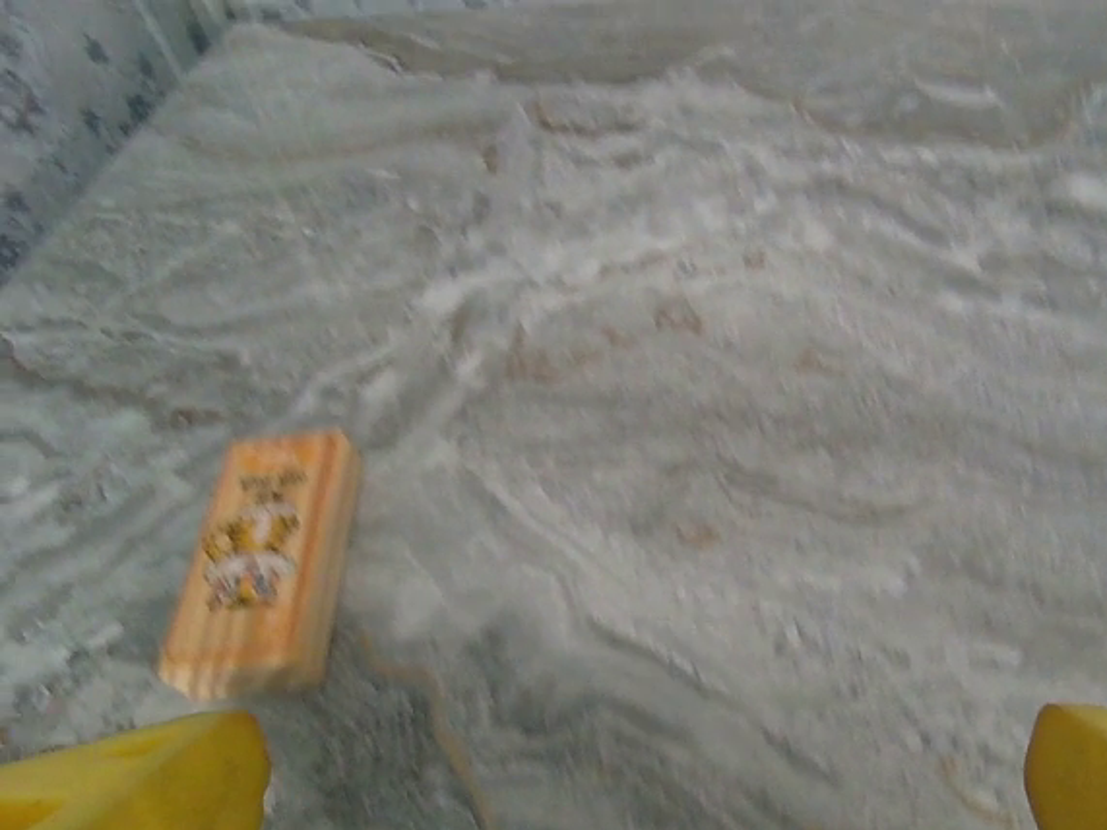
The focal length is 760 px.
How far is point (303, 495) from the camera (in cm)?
17.5
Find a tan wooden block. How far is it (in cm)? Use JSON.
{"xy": [256, 611], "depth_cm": 15.8}
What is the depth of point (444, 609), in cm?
17.0
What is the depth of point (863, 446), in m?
0.186
